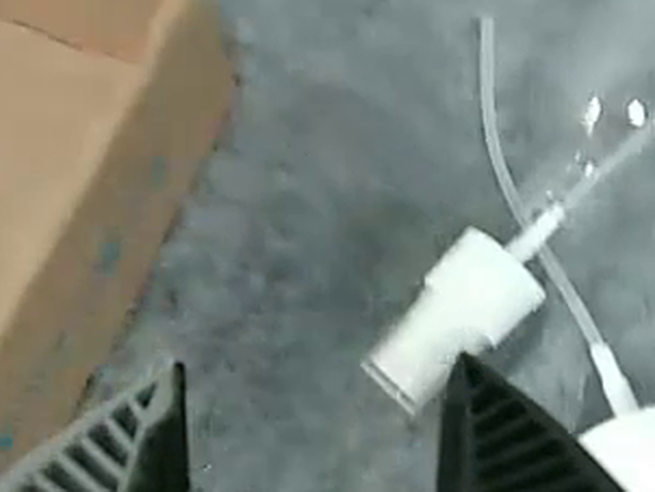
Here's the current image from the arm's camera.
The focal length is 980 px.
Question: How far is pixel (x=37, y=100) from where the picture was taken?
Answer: Around 28 cm.

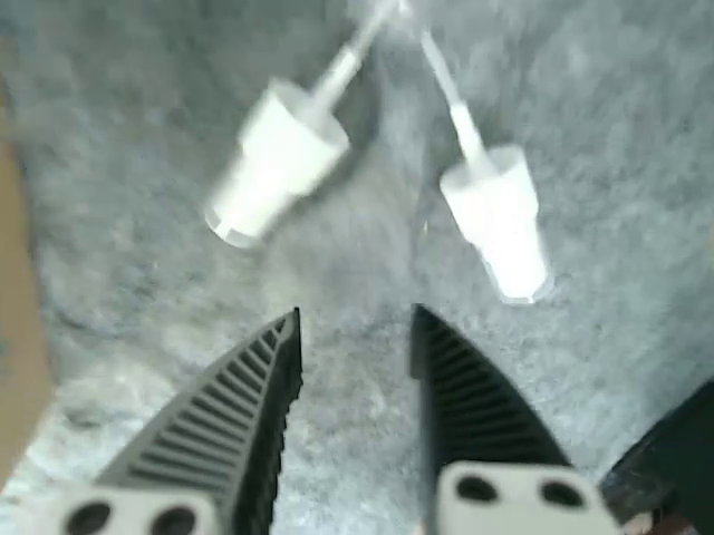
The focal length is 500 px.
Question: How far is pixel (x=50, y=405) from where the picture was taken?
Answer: Around 19 cm.

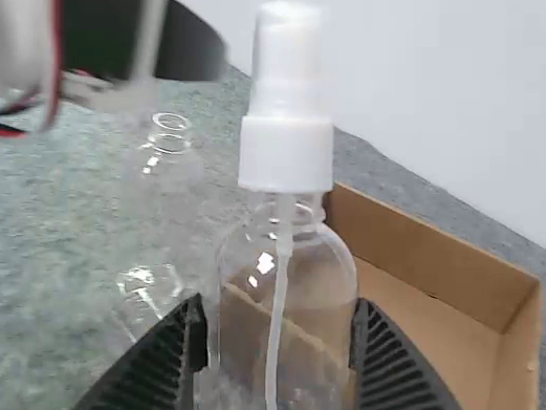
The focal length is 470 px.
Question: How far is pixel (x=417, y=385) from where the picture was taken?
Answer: Around 9 cm.

